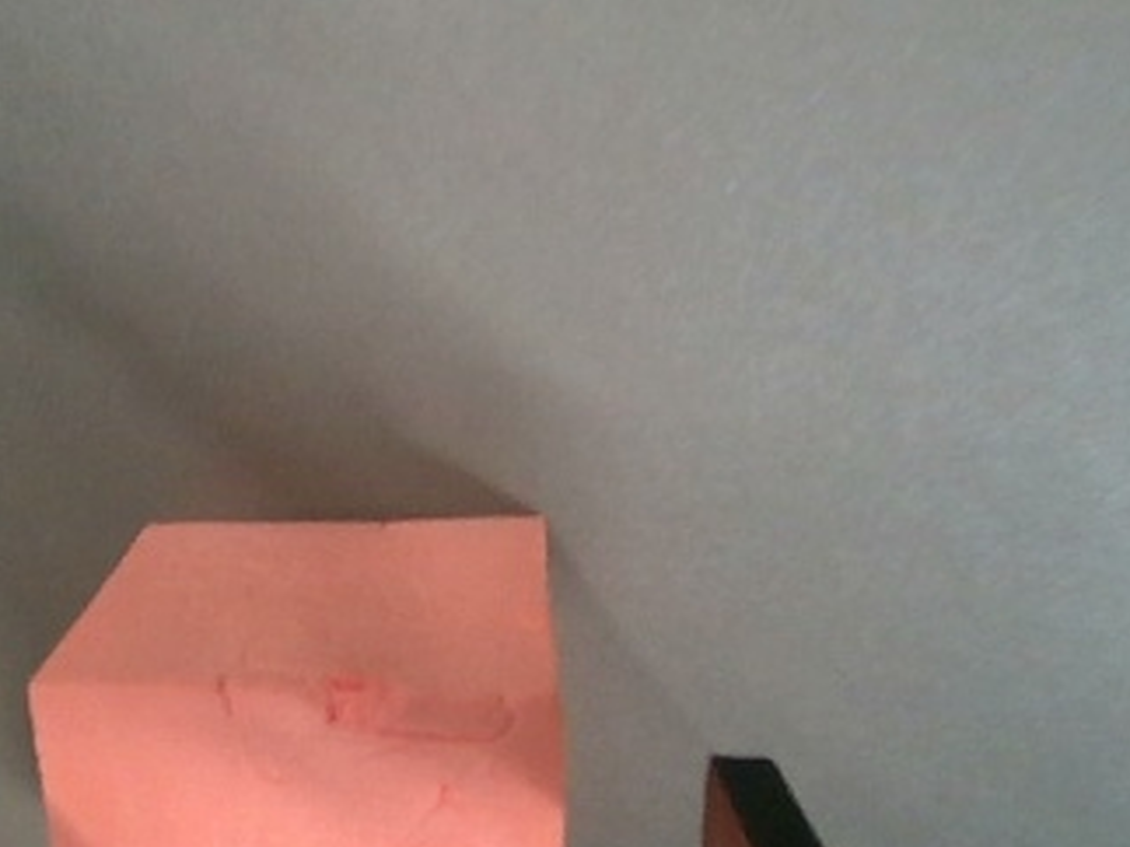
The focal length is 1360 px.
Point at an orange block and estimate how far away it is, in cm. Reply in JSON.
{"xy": [299, 722], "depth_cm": 14.2}
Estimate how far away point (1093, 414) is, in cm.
19.3
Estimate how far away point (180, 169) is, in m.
0.196
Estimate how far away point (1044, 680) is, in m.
0.200
